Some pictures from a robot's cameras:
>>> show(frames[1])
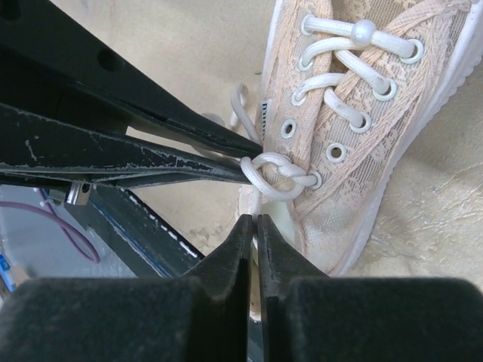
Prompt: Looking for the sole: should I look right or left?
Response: Right

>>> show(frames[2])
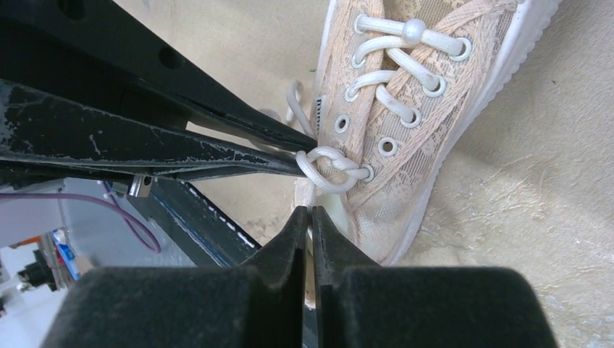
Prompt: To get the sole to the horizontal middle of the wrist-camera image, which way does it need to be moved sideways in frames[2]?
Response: Left

